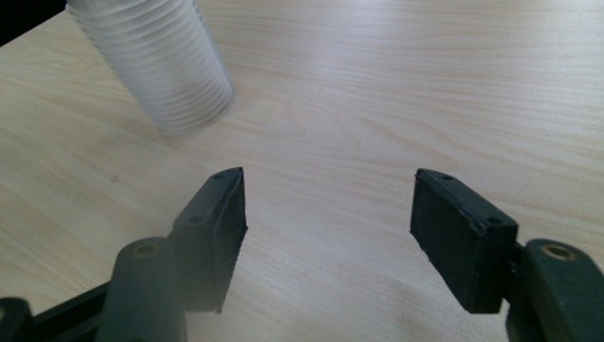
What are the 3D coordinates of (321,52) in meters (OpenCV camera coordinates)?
(0.017, -0.102, 0.262)

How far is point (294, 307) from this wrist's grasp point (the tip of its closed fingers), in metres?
0.06

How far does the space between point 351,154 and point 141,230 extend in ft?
0.44

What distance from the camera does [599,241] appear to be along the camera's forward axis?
13.0cm

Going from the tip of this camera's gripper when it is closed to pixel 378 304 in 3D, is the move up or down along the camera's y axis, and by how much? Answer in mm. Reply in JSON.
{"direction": "down", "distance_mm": 48}

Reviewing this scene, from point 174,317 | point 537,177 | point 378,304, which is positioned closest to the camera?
point 174,317

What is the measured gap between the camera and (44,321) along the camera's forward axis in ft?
0.19

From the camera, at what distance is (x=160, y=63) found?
190 mm

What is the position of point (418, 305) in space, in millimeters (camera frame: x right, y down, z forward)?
(49, 56, 129)

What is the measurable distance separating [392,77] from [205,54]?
13.2cm

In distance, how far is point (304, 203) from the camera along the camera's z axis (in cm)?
17.2

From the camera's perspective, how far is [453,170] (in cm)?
16.5

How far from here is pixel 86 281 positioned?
169 mm

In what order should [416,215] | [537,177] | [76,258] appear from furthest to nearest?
[76,258] > [537,177] > [416,215]

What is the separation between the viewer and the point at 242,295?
5.76 inches

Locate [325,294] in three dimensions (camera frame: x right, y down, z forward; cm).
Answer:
(1.1, 5.5, 13.9)

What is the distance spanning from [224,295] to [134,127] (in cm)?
21.5

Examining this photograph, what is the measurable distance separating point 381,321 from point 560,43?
223 mm

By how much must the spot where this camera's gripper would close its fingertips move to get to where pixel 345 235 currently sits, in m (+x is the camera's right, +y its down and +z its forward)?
(0.013, 0.024, 0.042)

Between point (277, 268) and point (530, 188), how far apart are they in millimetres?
130

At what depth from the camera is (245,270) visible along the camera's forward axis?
15.4cm

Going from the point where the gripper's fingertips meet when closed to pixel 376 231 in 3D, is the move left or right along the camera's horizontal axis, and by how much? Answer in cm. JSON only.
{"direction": "right", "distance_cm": 2.9}

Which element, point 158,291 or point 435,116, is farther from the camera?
point 435,116

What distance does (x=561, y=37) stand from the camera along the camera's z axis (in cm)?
21.3

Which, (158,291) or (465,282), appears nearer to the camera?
(158,291)

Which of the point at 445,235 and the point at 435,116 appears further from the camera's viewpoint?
the point at 435,116
